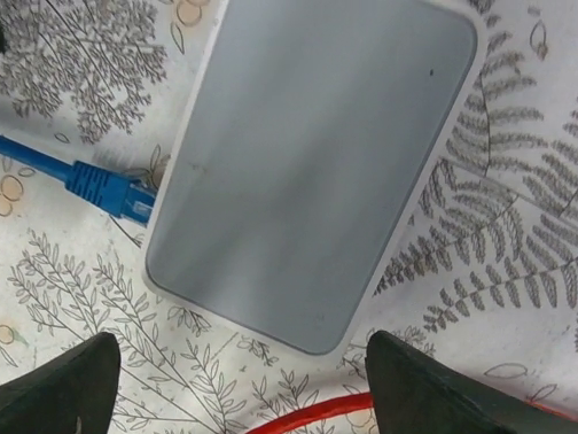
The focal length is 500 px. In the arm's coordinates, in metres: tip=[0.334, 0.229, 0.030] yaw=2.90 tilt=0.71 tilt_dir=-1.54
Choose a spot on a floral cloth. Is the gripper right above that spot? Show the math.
Floral cloth: pixel (555, 276)
Where the gripper would land: (248, 334)
Error right in the picture: about 0.092 m
Error up in the picture: about 0.019 m
Picture right, in the arm's axes = (cos(yaw), sin(yaw)) = (cos(2.90), sin(2.90)) = (-0.971, 0.239)
Picture up, in the arm's axes = (-sin(yaw), cos(yaw)) = (-0.239, -0.971)
Move = error right * picture right + error up * picture up = 0.092 * (-0.971, 0.239) + 0.019 * (-0.239, -0.971) = (-0.094, 0.004) m
New position = tip + move = (0.334, 0.229) + (-0.094, 0.004) = (0.240, 0.233) m
Length of the move = sqrt((-0.094)^2 + 0.004^2) = 0.094 m
Lined up (within 0.02 m)? 0.094 >= 0.02, so no
